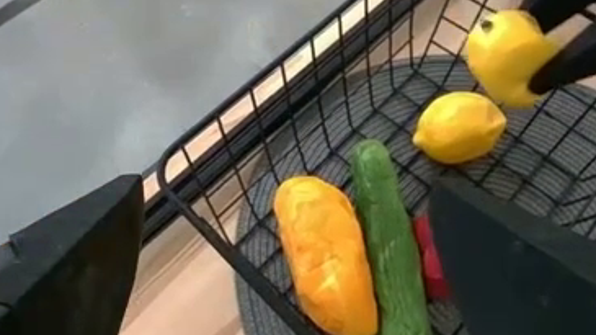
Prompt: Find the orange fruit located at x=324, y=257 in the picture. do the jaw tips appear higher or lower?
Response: higher

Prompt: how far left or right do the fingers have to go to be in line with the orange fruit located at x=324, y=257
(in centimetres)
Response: 3.7 right

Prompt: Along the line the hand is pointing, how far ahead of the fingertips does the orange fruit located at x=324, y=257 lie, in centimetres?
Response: 18.9

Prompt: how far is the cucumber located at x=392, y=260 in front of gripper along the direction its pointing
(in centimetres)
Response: 19.9

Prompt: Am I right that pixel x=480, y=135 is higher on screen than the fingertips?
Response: yes

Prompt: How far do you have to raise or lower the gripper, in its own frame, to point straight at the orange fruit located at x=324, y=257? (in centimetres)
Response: 14.8 down

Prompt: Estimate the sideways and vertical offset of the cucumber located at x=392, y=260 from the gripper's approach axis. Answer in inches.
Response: 3.3 right and 6.2 down

